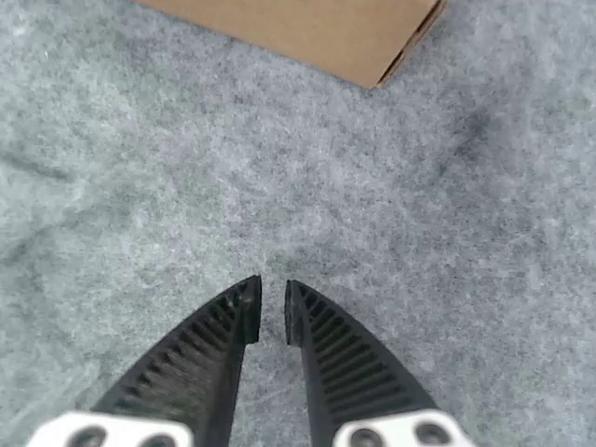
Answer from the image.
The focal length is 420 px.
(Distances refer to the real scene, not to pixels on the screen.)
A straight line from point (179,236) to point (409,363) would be ninety millimetres long.
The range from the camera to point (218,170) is one hundred forty-two millimetres.
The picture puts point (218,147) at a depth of one hundred forty-three millimetres.
